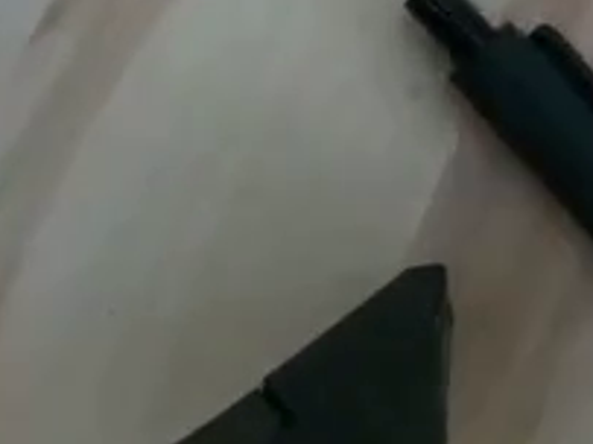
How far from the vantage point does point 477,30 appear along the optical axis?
0.342 feet

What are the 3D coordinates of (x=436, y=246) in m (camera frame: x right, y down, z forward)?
(0.016, 0.003, 0.110)

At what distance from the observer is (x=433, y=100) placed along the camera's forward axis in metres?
0.109

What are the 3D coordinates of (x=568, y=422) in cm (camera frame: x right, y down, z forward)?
(3.2, 2.4, 11.2)

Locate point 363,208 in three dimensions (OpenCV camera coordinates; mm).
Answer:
(8, -2, 110)

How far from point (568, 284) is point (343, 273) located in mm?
27

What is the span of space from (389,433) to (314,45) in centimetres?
4.8

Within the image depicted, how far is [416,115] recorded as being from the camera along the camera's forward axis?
10.9 cm

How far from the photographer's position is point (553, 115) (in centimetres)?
10.4

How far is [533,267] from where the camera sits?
0.361 feet

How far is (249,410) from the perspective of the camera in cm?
7.5

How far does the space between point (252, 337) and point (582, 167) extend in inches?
1.65

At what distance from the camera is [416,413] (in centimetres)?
8.7

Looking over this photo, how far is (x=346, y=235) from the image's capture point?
0.110m

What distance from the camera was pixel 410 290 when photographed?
0.322 feet

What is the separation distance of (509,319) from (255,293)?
0.029 meters
